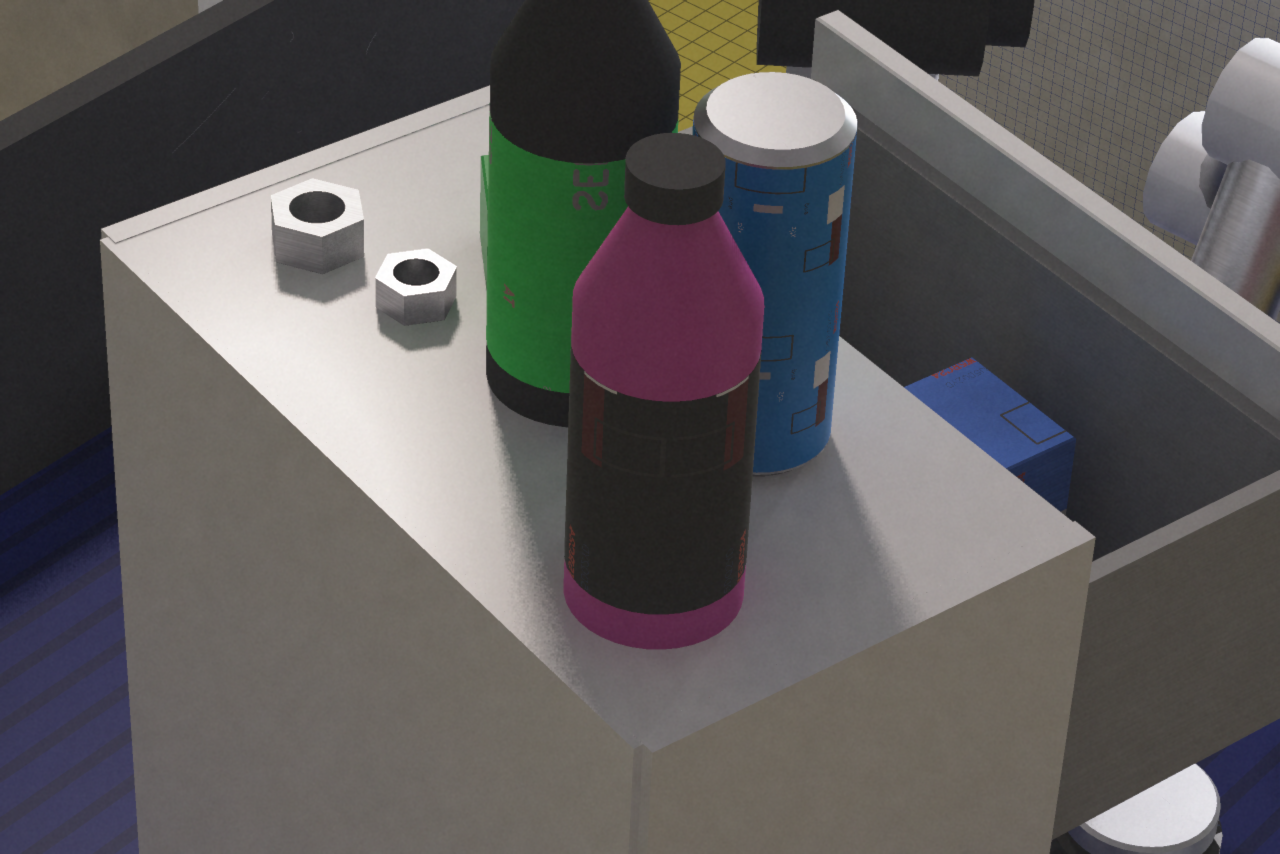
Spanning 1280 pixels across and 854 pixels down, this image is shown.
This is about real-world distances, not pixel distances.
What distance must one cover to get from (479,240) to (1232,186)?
50.8 cm

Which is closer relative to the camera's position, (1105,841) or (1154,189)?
(1105,841)

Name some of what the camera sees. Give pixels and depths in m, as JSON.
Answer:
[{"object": "nut", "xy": [416, 287], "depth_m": 1.337}]

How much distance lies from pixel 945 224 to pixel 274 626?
1.061ft

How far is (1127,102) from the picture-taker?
2476mm

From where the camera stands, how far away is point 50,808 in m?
1.86

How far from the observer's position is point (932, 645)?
1.24 m

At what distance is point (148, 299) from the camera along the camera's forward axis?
4.457ft

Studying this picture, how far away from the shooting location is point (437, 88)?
220.9 centimetres

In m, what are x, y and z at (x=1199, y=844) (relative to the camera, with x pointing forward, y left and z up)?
(1.729, -0.256, -0.191)

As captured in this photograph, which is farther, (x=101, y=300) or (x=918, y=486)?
(x=101, y=300)

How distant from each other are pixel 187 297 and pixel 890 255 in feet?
1.07

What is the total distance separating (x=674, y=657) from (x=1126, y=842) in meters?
0.57

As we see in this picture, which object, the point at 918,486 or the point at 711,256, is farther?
the point at 918,486

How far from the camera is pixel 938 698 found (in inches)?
49.44

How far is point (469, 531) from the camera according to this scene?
125.4 centimetres

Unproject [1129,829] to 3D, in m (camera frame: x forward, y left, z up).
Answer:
(1.728, -0.224, -0.184)

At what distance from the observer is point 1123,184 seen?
2512 millimetres
